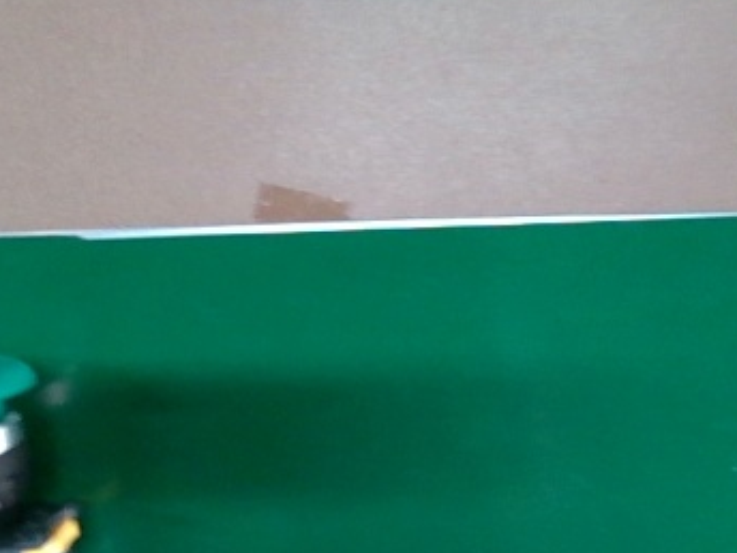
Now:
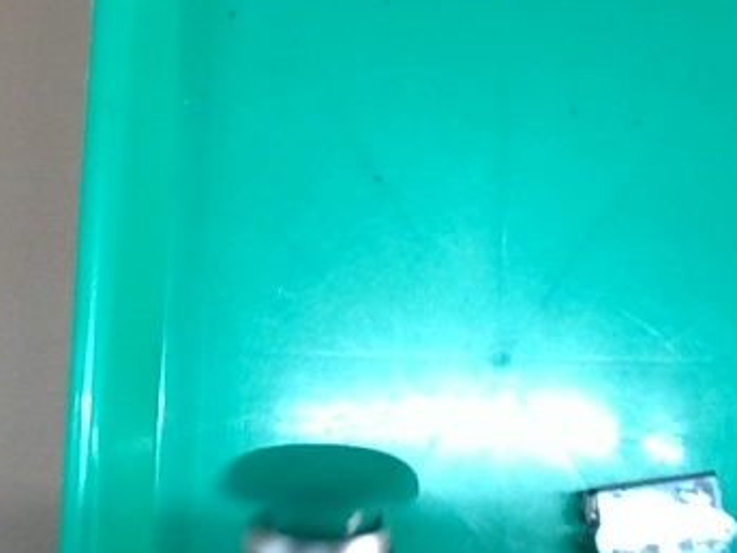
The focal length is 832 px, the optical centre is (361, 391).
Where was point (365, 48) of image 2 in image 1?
out of view
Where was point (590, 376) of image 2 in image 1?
out of view
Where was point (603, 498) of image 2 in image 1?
out of view
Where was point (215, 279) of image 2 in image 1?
out of view
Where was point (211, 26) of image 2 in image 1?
out of view
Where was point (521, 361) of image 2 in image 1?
out of view
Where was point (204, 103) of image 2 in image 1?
out of view
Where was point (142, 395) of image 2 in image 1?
out of view
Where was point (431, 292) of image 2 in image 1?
out of view
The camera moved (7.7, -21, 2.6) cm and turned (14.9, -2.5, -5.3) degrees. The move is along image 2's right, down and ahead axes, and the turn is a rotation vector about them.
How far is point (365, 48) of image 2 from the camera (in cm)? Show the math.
In image 1: out of view, so can't triangulate
Depth: about 27.1 cm
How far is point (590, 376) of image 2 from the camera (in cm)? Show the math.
In image 1: out of view, so can't triangulate
Depth: about 25.4 cm
